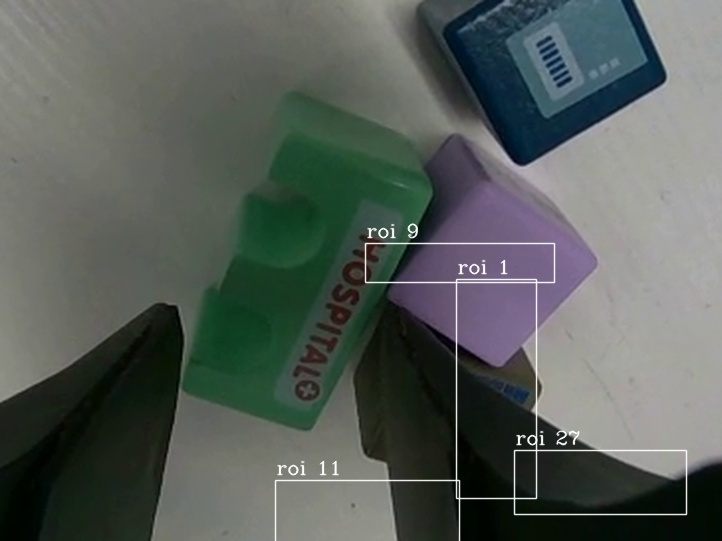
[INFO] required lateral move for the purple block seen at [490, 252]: Right
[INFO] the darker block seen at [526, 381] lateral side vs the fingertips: Right
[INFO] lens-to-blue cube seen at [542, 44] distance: 13 cm
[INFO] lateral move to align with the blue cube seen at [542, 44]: Right 4 cm
